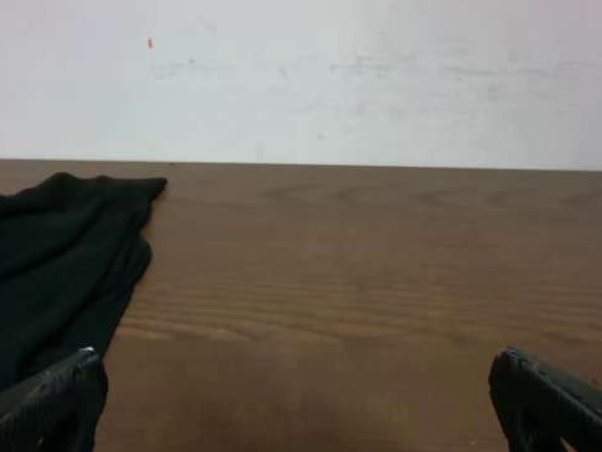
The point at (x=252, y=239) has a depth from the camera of 44cm.
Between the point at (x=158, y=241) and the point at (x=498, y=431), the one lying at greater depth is the point at (x=158, y=241).
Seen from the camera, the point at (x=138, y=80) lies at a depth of 56cm.
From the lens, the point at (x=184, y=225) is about 46cm away.
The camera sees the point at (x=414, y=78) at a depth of 56cm.
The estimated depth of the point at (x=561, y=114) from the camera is 58cm.
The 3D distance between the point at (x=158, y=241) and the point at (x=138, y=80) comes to 27cm.
